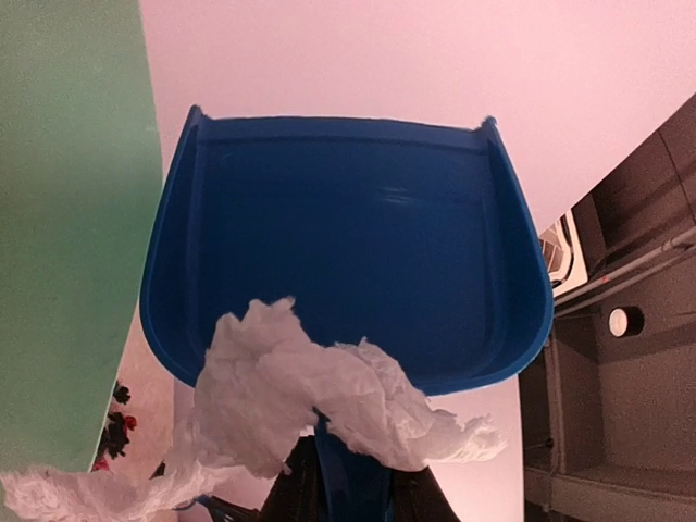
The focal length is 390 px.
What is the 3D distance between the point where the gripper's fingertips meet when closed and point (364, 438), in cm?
2.8

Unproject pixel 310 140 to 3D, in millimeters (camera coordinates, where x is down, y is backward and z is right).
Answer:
(-46, -141, -15)

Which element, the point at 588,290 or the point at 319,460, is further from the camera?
the point at 588,290

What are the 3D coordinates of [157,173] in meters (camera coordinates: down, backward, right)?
(-0.051, -0.201, -0.112)

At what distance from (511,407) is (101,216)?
1106 mm

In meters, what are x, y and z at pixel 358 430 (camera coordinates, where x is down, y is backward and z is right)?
(0.034, -0.072, 0.002)

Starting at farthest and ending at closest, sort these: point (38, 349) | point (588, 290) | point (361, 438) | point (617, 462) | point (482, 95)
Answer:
point (617, 462)
point (588, 290)
point (482, 95)
point (38, 349)
point (361, 438)

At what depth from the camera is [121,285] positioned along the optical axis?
17.5cm

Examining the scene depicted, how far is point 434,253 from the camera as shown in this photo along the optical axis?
12.8 centimetres

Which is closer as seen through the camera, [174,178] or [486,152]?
[174,178]

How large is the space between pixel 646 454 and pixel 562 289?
1620 mm

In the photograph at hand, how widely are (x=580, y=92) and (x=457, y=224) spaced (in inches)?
18.83

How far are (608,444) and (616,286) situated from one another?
167.8 cm

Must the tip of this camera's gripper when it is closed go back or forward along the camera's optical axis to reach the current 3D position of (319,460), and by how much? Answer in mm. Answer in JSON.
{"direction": "back", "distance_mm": 22}

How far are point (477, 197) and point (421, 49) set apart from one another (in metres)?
0.334

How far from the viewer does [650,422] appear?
7.280 ft

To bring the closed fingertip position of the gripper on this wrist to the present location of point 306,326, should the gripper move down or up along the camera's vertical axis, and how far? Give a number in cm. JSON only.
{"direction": "up", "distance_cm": 3.1}

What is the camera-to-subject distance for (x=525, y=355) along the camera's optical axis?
99mm

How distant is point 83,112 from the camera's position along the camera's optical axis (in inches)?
6.76

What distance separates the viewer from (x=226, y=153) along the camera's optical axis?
13.7 centimetres

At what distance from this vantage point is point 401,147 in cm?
14.2

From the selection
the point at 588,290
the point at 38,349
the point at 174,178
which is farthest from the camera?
the point at 588,290

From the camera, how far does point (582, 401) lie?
291.4cm

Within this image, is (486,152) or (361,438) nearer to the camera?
(361,438)

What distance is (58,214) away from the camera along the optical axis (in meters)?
0.181

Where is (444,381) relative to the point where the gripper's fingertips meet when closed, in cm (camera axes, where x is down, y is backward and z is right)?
(-1.9, -0.1, 2.4)

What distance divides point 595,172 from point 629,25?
1.212ft
